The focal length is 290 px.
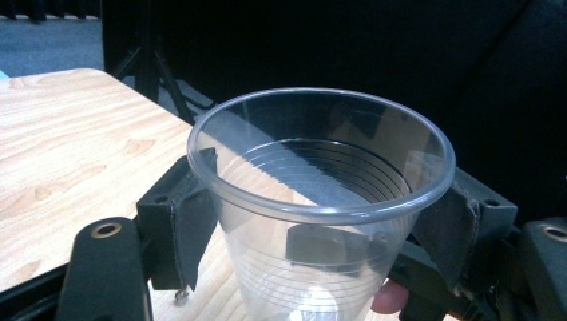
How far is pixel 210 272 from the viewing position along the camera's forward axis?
0.24m

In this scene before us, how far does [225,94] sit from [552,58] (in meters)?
1.15

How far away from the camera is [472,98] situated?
0.83 metres

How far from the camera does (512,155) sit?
822mm

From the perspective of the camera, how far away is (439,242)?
3.18 inches

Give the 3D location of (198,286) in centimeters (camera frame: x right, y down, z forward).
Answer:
(-6.7, 10.0, 22.9)

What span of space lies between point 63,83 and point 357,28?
84.0cm

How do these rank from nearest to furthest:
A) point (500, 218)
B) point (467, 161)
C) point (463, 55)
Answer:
point (500, 218) → point (463, 55) → point (467, 161)

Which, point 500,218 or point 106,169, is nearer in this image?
point 500,218

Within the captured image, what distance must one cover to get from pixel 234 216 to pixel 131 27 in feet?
4.66

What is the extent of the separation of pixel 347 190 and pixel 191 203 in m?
0.07

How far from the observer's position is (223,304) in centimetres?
22.5

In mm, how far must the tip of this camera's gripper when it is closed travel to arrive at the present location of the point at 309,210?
54

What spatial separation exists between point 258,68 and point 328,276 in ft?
3.96

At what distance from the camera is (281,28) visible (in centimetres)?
108.2

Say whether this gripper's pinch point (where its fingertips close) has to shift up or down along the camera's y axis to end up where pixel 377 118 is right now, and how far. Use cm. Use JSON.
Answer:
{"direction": "up", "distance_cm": 2.3}

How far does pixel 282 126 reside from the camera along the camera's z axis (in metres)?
0.12

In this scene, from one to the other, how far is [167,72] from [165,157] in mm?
1100

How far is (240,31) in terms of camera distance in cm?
119.0

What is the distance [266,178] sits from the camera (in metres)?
0.12

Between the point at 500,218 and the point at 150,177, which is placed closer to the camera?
the point at 500,218

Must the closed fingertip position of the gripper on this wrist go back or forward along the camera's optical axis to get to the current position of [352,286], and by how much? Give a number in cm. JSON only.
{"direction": "back", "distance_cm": 3.4}

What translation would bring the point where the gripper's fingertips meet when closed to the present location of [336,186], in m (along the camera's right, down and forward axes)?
(0.014, 0.004, 0.016)

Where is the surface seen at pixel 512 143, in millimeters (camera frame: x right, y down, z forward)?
(648, -48, 814)

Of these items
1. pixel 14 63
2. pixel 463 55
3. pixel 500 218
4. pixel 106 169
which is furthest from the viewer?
pixel 14 63

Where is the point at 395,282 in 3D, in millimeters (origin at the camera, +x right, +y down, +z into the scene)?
(55, 60, 142)

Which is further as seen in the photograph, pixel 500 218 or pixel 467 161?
pixel 467 161
